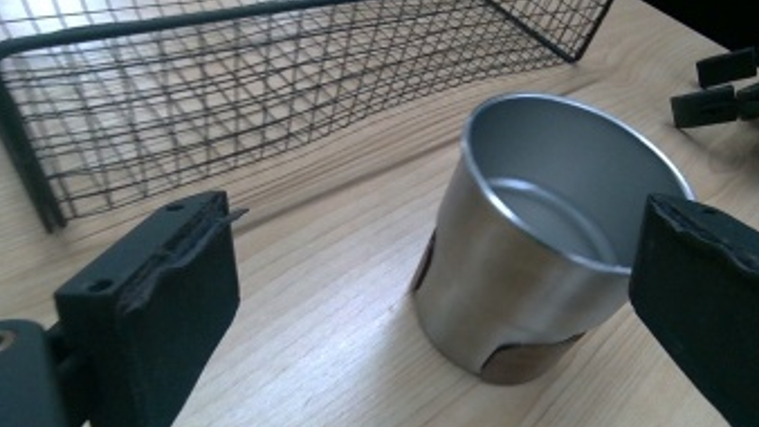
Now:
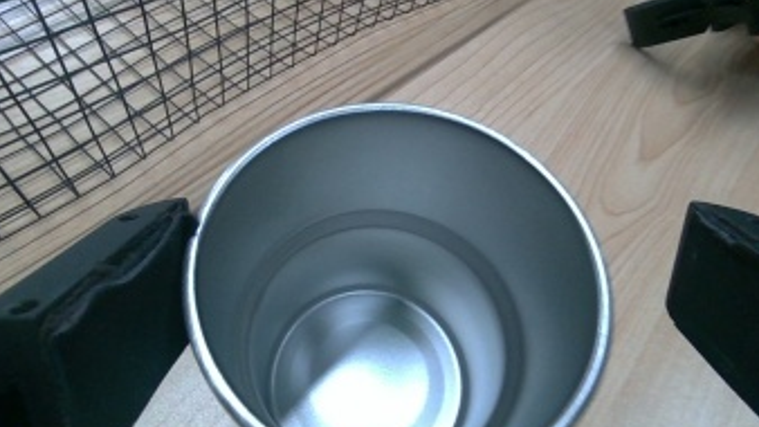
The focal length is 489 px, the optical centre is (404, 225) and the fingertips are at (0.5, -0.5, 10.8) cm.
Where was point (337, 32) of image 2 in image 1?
[451, 80]
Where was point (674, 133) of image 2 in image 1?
[709, 191]
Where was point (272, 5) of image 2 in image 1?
[404, 54]
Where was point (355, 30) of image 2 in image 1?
[467, 80]
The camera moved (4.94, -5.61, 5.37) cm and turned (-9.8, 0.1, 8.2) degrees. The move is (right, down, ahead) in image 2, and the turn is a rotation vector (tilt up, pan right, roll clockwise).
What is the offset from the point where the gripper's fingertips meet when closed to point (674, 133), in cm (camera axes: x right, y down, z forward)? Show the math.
In image 1: (709, 191)
Lens distortion: small
Corrected for the turn = (709, 191) rotated by (9.8, -0.1, -8.2) degrees = (704, 60)
Shift in y = 60 − 133 = -73 px
Pixels from centre = 60 − 225 = -165 px
Depth = (focal length × move down − pixels from centre × move ahead) ÷ shift = (489 × (-5.61) − (-165) × 5.37) ÷ (-73) = (-2743.29 − (-886.05)) ÷ (-73) = -1857.24 ÷ (-73) = 25.4 cm
Right of the camera = (x − centre x) × depth ÷ focal length = (674 − 404) × 25.4 ÷ 489 = 14.0 cm
Down from the camera = (y − centre y) × depth ÷ focal length = (133 − 225) × 25.4 ÷ 489 = -4.8 cm
Offset = (right, down, depth) − fingertips = (14.0, -4.8, 25.4) − (0.5, -0.5, 10.8) = (13.5, -4.3, 14.6) cm
Between the fingers? no
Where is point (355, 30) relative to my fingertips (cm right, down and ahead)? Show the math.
In image 1: (467, 80)
Lens distortion: small
Corrected for the turn = (467, 80) rotated by (9.8, -0.1, -8.2) degrees = (441, -25)
Shift in x = 441 − 355 = 86 px
Pixels from centre = 441 − 404 = 37 px
Depth = (focal length × move right − pixels from centre × move ahead) ÷ shift = (489 × 4.94 − 37 × 5.37) ÷ 86 = (2415.66 − 198.69) ÷ 86 = 2216.97 ÷ 86 = 25.8 cm
Right of the camera = (x − centre x) × depth ÷ focal length = (355 − 404) × 25.8 ÷ 489 = -2.6 cm
Down from the camera = (y − centre y) × depth ÷ focal length = (30 − 225) × 25.8 ÷ 489 = -10.3 cm
Offset = (right, down, depth) − fingertips = (-2.6, -10.3, 25.8) − (0.5, -0.5, 10.8) = (-3.1, -9.8, 15.0) cm
Between the fingers? no
